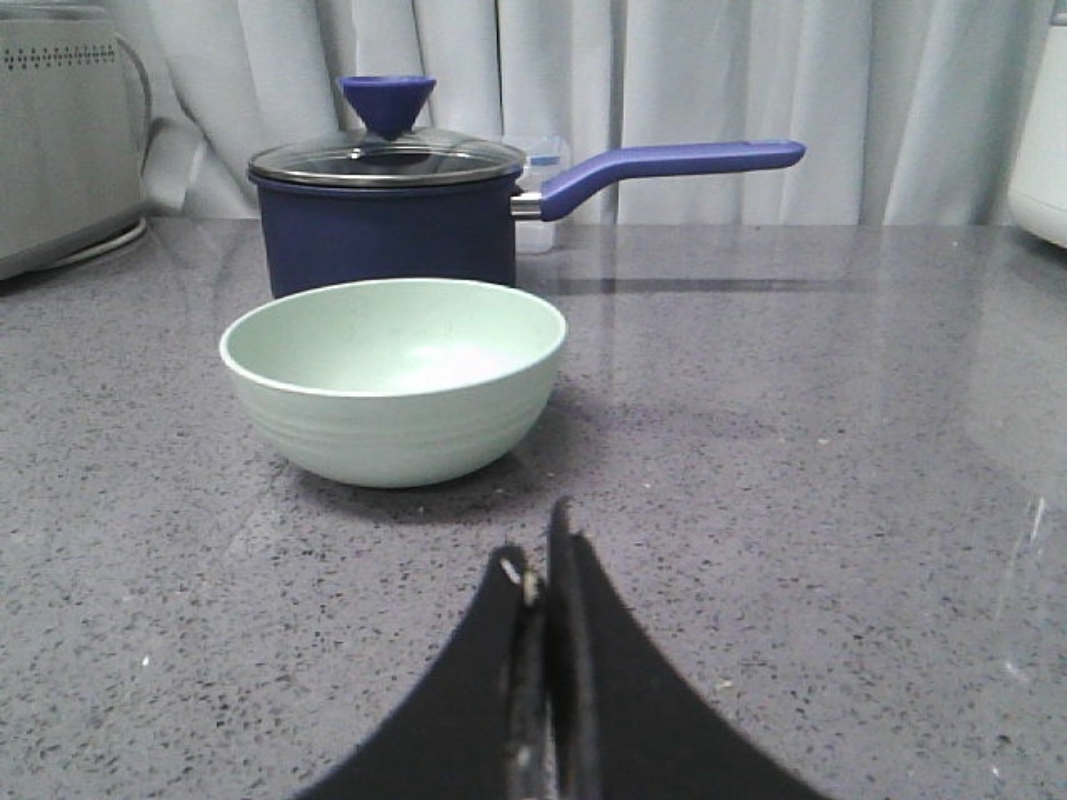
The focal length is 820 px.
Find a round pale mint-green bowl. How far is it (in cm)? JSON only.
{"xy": [392, 377], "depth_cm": 38.7}
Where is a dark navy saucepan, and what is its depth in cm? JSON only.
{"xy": [385, 219], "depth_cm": 44.8}
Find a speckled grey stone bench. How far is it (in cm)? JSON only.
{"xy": [836, 434], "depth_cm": 36.4}
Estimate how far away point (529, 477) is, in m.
0.331
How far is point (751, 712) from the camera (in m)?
0.217
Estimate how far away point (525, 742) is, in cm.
7.3
